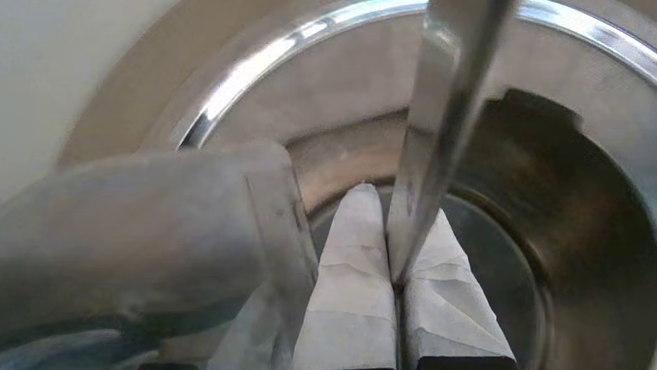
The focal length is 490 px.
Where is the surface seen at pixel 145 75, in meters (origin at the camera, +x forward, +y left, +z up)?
(0.209, 0.075, 0.045)

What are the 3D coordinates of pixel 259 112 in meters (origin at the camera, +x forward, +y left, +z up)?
(0.207, 0.029, 0.029)

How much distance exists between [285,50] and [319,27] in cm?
1.7

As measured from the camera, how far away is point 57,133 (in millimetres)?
205

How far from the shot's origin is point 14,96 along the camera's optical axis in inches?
8.38

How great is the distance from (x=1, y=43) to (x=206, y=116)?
0.328 ft

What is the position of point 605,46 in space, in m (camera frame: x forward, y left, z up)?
(0.202, -0.113, 0.056)

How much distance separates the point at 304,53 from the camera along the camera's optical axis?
0.695ft

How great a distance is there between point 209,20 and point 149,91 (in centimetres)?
3.9

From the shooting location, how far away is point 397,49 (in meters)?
0.21

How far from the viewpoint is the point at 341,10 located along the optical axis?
0.692ft

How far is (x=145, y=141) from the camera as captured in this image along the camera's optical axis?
0.20 metres

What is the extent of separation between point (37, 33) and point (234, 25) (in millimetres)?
88

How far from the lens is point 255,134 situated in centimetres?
20.5

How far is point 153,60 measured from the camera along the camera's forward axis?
0.691 ft

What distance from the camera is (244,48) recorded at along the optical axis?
20.8cm
